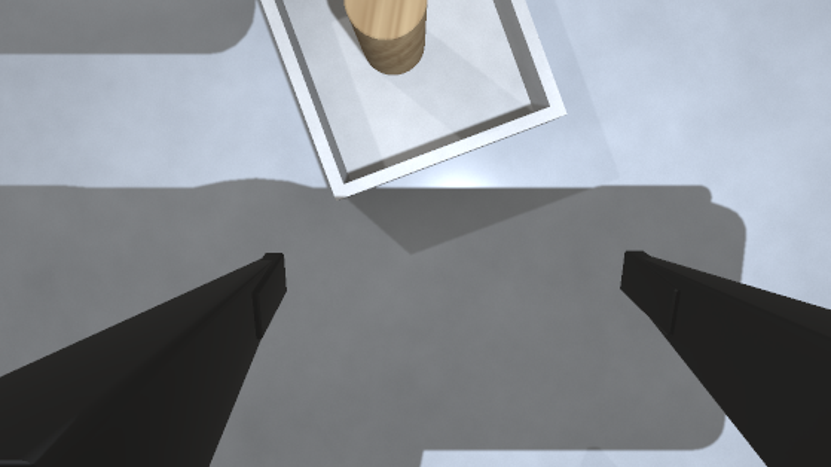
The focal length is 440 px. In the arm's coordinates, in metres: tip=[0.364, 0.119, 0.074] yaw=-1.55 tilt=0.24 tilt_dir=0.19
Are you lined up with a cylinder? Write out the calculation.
Cylinder: pixel (388, 12)
Where the gripper would land: (438, 231)
Gap right in the image ≈ -0.023 m
Gap up in the image ≈ 0.098 m
Image right, in the arm's axes = (cos(yaw), sin(yaw)) = (cos(-1.55), sin(-1.55)) = (0.021, -1.000)
Image up, in the arm's axes = (-sin(yaw), cos(yaw)) = (1.000, 0.021)
Move = gap right × image right + gap up × image up = -0.023 × (0.021, -1.000) + 0.098 × (1.000, 0.021) = (0.098, 0.025) m
Target = tip + move = (0.364, 0.119) + (0.098, 0.025) = (0.462, 0.144) m
Distance to move = √(0.098² + 0.025²) = 0.101 m
Lined up (within 0.02 m)? 0.101 ≥ 0.02, so no
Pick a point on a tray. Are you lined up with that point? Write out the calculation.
Tray: pixel (464, 30)
Where the gripper would land: (438, 231)
Gap right in the image ≈ 0.015 m
Gap up in the image ≈ 0.112 m
Image right, in the arm's axes = (cos(yaw), sin(yaw)) = (cos(-1.55), sin(-1.55)) = (0.021, -1.000)
Image up, in the arm's axes = (-sin(yaw), cos(yaw)) = (1.000, 0.021)
Move = gap right × image right + gap up × image up = 0.015 × (0.021, -1.000) + 0.112 × (1.000, 0.021) = (0.112, -0.013) m
Target = tip + move = (0.364, 0.119) + (0.112, -0.013) = (0.476, 0.106) m
Distance to move = √(0.112² + (-0.013)²) = 0.113 m
Lined up (within 0.02 m)? 0.113 ≥ 0.02, so no
